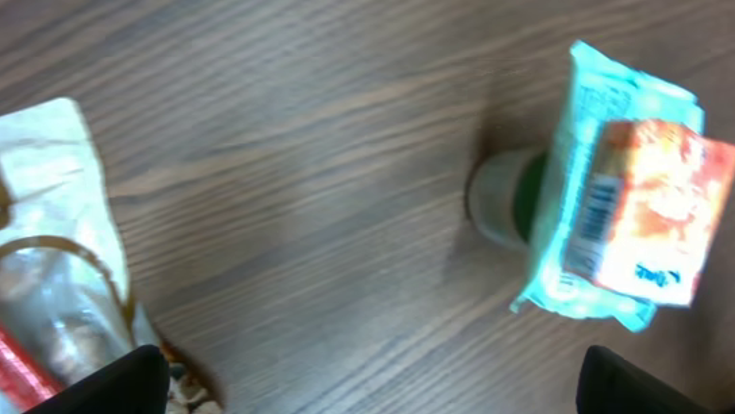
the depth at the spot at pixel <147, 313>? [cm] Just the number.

26.5

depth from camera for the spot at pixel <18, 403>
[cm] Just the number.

22.1

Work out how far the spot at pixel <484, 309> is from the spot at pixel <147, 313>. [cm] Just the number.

22.6

